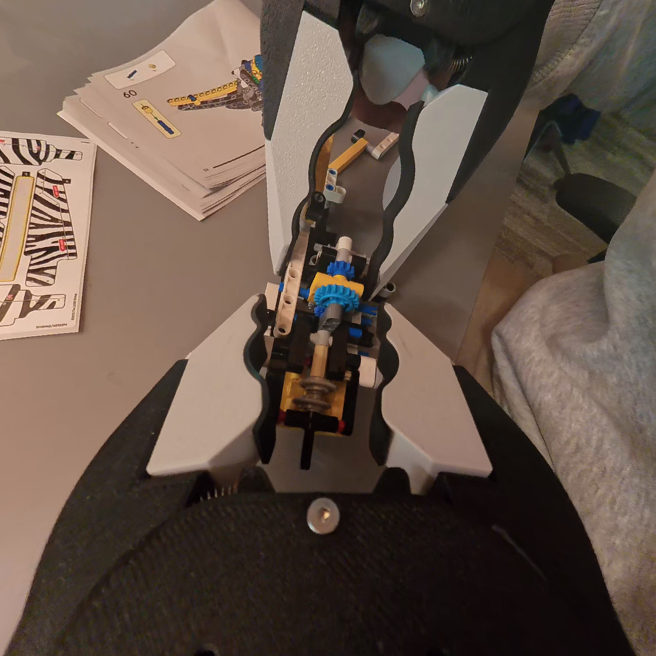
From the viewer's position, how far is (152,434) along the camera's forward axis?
0.068 meters

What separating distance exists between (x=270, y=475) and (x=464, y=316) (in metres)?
0.182

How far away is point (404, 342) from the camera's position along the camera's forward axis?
0.101 meters

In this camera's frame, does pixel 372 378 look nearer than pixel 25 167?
Yes

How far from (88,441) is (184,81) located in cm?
27.3

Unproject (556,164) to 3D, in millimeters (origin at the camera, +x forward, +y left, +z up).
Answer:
(1903, -1579, 1133)

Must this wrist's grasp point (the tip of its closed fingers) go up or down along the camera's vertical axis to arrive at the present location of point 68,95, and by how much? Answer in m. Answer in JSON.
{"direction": "up", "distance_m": 0.154}

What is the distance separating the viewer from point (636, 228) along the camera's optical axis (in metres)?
0.175

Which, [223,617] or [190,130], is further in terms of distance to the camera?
[190,130]

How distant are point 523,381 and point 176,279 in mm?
234

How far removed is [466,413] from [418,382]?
15 millimetres

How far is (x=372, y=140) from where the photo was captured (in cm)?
27.7

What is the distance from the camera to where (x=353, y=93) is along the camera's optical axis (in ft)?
0.351

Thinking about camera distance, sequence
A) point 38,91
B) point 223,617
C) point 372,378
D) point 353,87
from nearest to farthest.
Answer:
point 223,617 < point 353,87 < point 372,378 < point 38,91

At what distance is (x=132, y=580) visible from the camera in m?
0.043

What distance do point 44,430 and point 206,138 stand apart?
8.55 inches

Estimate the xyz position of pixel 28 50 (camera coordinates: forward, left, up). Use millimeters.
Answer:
(205, 223, 207)

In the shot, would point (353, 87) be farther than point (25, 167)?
No

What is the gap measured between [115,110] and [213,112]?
0.068 m

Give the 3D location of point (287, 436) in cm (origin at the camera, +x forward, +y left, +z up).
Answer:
(15.3, 2.3, -6.0)

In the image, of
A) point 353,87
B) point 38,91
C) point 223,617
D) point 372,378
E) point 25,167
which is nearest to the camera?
point 223,617

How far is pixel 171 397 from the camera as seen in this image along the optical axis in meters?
0.078

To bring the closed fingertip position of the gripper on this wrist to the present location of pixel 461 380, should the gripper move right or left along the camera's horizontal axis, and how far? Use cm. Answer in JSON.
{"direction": "right", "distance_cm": 4.1}

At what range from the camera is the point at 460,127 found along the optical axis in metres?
0.112

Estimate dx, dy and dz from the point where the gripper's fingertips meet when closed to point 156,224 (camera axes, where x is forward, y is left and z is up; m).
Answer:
(0.027, 0.112, 0.053)

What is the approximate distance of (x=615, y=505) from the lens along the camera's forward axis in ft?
0.444

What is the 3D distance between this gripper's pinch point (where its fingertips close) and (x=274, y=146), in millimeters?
75
